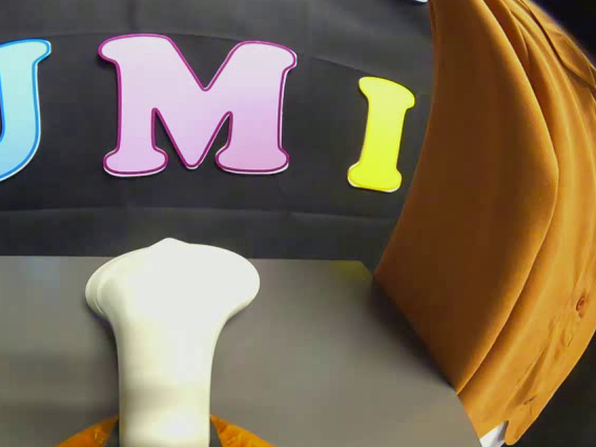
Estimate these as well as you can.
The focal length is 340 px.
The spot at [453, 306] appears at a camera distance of 8.6 inches.
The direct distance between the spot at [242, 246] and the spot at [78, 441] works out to 24.7 inches.
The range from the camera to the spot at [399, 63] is 27.3 inches.
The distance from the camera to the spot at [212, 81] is 21.9 inches.
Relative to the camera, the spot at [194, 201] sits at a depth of 24.8 inches.
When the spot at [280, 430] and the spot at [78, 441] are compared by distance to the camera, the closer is the spot at [78, 441].
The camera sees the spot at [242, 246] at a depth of 27.7 inches.
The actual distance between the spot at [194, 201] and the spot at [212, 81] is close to 10.3 inches.
